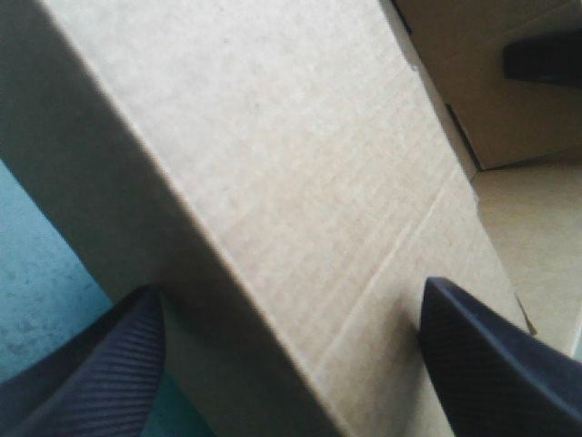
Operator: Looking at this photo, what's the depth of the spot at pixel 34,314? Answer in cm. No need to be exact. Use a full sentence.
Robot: The range from the camera to the spot at pixel 34,314 is 23 centimetres.
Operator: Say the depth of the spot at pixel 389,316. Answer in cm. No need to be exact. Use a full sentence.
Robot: From the viewpoint of this photo, the spot at pixel 389,316 is 12 centimetres away.
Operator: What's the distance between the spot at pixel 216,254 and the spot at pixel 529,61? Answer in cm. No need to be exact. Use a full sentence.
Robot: A straight line from the spot at pixel 216,254 to the spot at pixel 529,61 would be 32 centimetres long.
